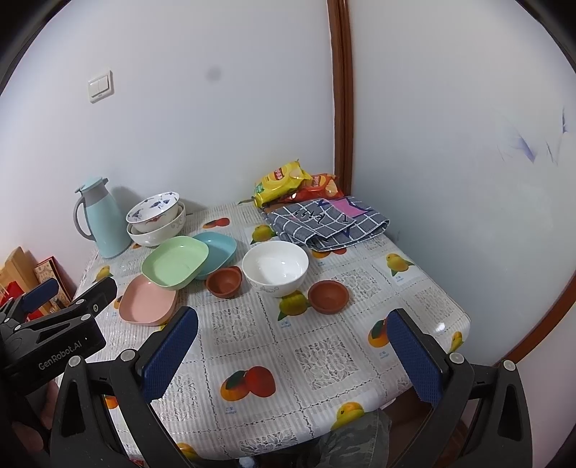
Give the depth of the spot at (428, 285) relative to the camera. Answer in a sentence. Answer: The camera is separated from the spot at (428, 285) by 39.8 cm.
Give me the depth of the spot at (304, 153). Answer in a sentence. Answer: The distance between the camera and the spot at (304, 153) comes out to 76.7 cm.
30 cm — is the spot at (283, 76) closer than that to the camera? (yes/no) Answer: No.
Could you tell me how far apart the spot at (275, 306) and the spot at (304, 153) really are? Answer in a sentence. Answer: The direct distance between the spot at (275, 306) and the spot at (304, 153) works out to 58.7 cm.
